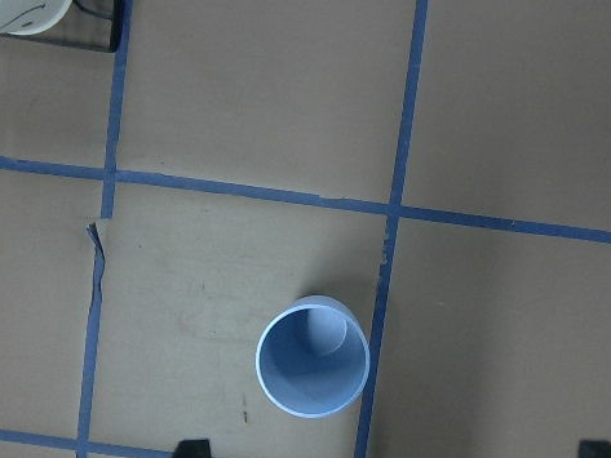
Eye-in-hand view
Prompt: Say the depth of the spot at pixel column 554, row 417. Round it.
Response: About 20 inches

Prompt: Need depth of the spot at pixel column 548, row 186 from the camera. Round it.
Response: About 19 inches

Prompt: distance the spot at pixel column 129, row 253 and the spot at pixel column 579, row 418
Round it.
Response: About 16 inches

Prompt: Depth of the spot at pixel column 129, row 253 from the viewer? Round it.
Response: About 21 inches

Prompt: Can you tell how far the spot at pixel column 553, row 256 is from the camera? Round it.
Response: About 20 inches

